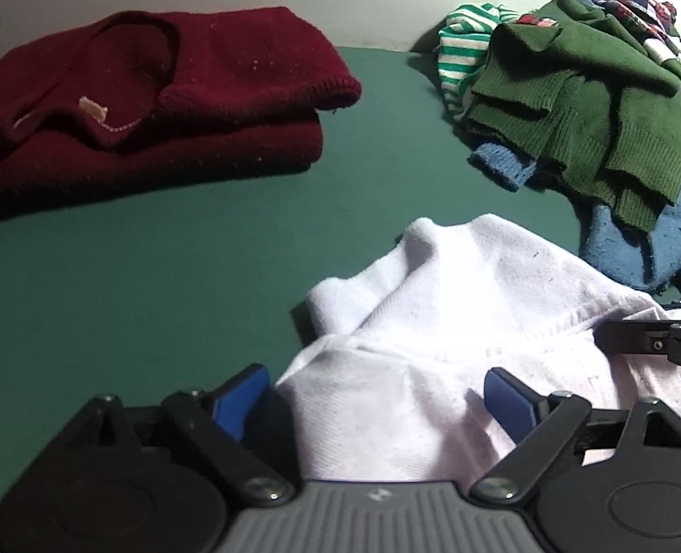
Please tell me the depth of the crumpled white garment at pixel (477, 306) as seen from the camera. about 18.7 centimetres
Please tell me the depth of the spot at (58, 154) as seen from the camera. about 18.2 centimetres
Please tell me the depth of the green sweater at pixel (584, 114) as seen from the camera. about 25.5 centimetres
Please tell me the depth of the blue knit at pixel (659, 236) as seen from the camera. about 22.8 centimetres
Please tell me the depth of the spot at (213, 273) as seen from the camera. about 19.1 centimetres
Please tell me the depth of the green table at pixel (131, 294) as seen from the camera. about 17.6 centimetres
